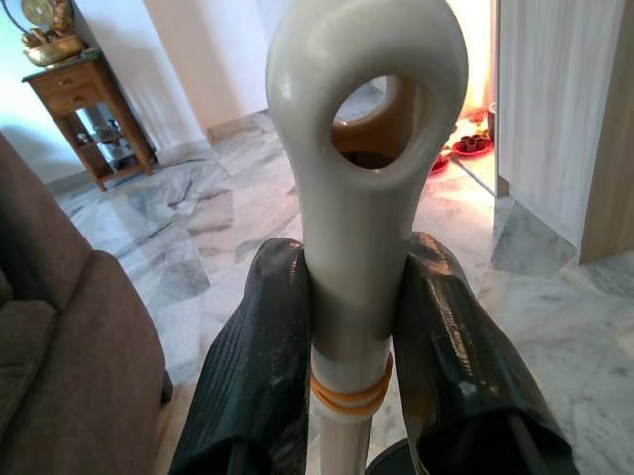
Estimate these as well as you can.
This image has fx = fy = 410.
| distance from camera to the surface at (313, 150) | 63 millimetres |
| shallower of the surface at (576, 324) and the brush at (362, 228) | the brush at (362, 228) |
| the surface at (377, 235) distance from lens | 71 millimetres |
| farther from lens, the surface at (575, 302) or the surface at (401, 274) | the surface at (575, 302) |
| the surface at (276, 120) distance to camera | 65 millimetres |
| camera depth of the surface at (511, 46) | 1016 millimetres |
| distance from the surface at (511, 46) to the brush at (362, 228) | 1157 millimetres |
